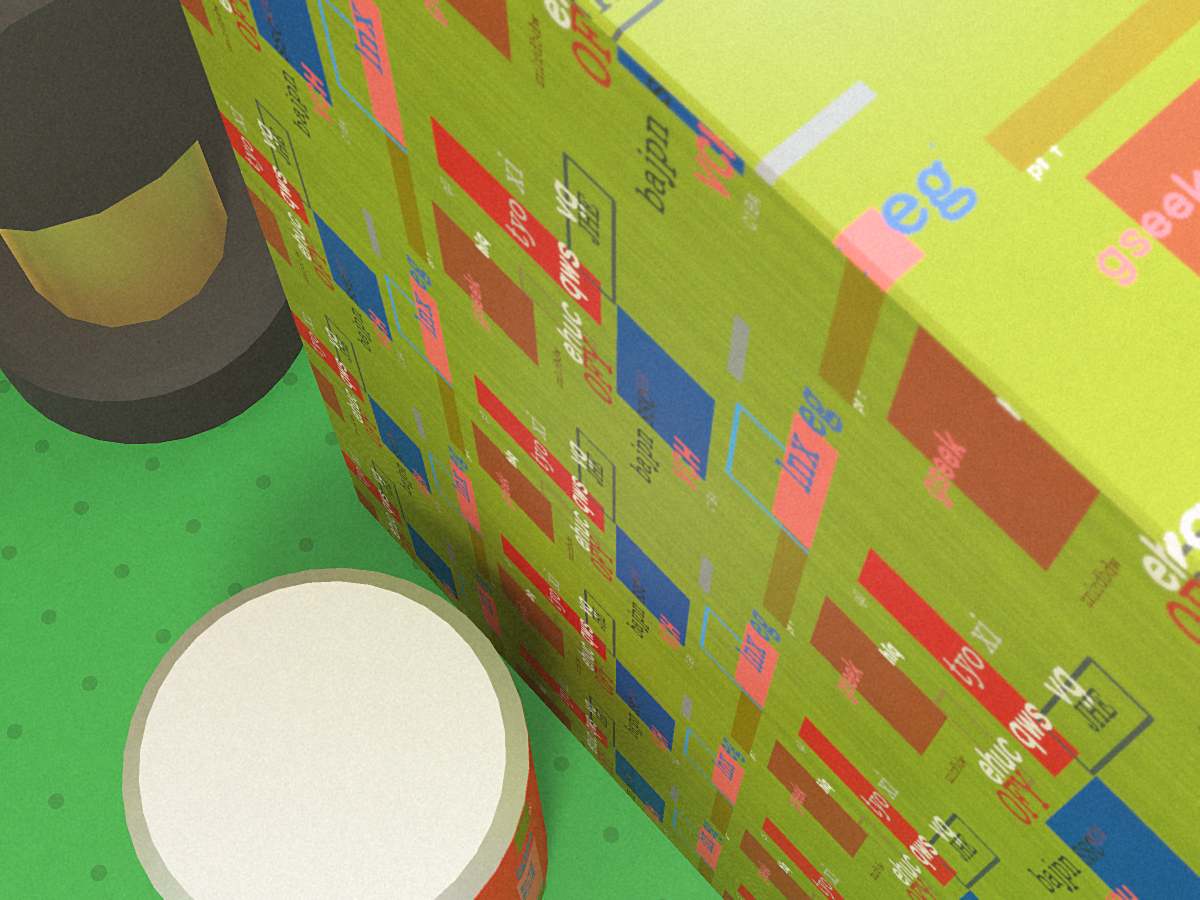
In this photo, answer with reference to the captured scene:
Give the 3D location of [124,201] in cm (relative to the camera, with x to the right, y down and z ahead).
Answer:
(-10.4, -5.4, 40.4)

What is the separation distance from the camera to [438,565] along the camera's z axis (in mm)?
437

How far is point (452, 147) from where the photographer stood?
0.219 meters

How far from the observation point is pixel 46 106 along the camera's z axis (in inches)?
13.63

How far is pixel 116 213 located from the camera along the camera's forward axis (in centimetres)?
40.6

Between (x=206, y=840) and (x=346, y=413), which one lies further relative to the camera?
(x=346, y=413)

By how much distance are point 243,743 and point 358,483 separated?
0.125 metres

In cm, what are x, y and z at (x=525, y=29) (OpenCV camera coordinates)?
(-0.7, -4.0, 17.7)

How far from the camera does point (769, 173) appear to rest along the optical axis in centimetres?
15.7

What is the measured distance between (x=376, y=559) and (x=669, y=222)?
0.966 ft

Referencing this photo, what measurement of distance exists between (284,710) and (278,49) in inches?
5.28

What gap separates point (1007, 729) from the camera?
20.0 centimetres

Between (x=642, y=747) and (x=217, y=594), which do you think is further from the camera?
(x=217, y=594)

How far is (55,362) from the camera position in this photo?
447 mm

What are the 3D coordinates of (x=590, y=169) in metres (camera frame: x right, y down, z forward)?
(-0.001, -0.028, 0.188)

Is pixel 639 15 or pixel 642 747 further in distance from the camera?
pixel 642 747

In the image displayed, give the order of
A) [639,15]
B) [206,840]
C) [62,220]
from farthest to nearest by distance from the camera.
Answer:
[62,220] → [206,840] → [639,15]

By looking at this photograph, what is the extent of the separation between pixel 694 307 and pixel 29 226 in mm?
221

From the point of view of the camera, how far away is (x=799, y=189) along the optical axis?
156 millimetres

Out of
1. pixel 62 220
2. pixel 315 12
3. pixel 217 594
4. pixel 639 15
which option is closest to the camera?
pixel 639 15

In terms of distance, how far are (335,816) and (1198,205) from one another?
8.55 inches

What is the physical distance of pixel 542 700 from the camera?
1.471 feet

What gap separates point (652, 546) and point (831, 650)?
1.70 inches
